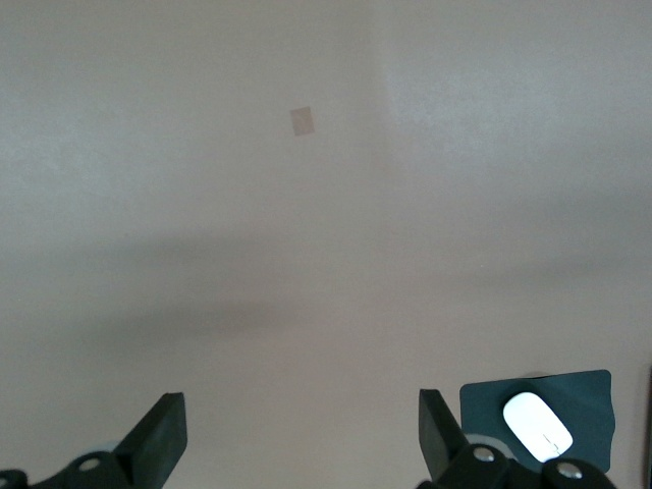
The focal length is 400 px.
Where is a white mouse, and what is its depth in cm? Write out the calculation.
Pixel: (537, 424)
Edge pixels: (519, 440), (553, 412)
Span in the image = √((553 - 519)² + (440 - 412)²) = 44 px
True span ≈ 5.7 cm
Depth = focal length · true span / span in the image = 400 · 5.7 / 44 = 51.8 cm
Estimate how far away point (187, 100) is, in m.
0.446
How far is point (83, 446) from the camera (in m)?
0.525
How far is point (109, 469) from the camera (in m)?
0.101
